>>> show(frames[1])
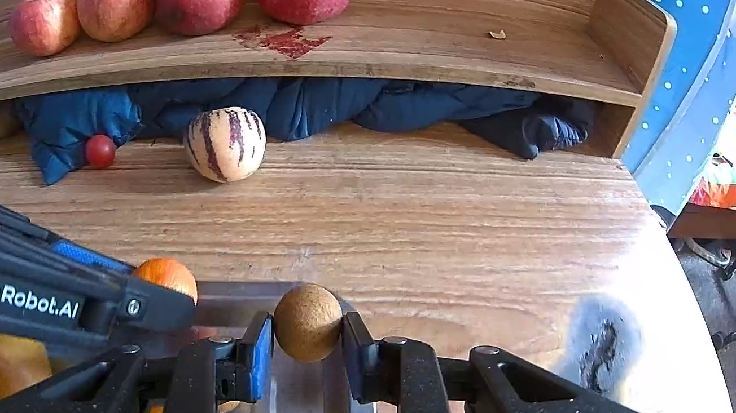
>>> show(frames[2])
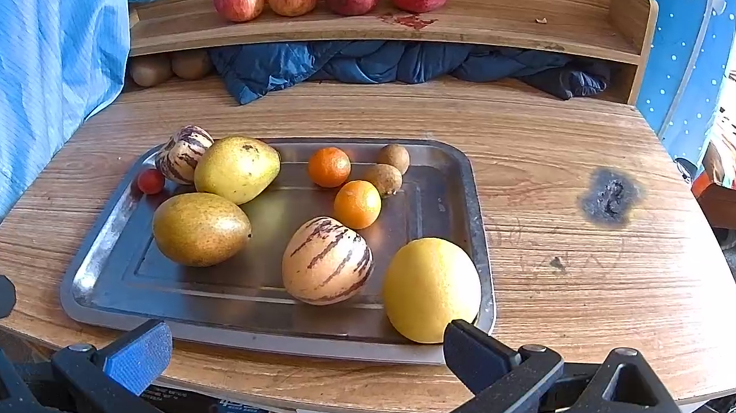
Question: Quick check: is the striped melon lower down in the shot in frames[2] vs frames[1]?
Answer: Yes.

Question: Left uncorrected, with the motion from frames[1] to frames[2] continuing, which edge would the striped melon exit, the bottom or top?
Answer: Bottom.

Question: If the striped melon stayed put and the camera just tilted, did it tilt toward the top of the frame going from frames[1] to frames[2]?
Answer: Yes.

